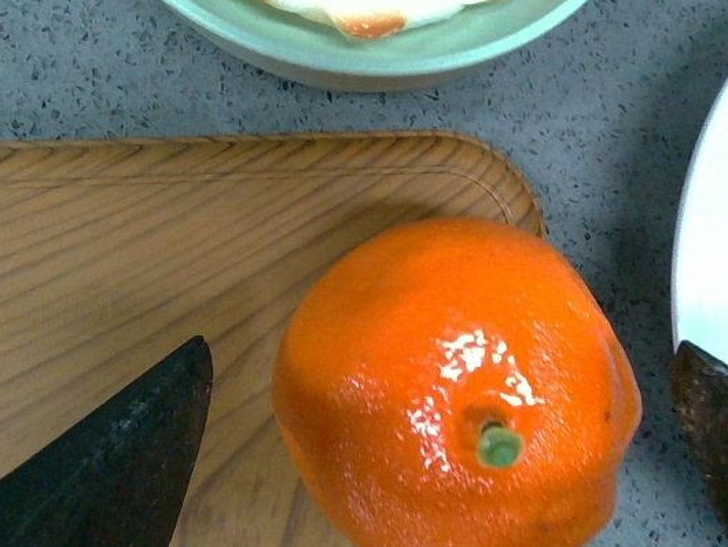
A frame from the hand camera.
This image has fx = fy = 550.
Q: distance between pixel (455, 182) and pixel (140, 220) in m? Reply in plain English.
From pixel (455, 182) to pixel (140, 220) it is 0.085 m.
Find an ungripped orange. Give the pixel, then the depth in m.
(455, 396), 0.090 m
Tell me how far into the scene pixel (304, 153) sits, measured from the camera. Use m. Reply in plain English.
Looking through the camera, pixel (304, 153) is about 0.150 m away.
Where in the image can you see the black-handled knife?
I can't answer that: there isn't a black-handled knife in the photo.
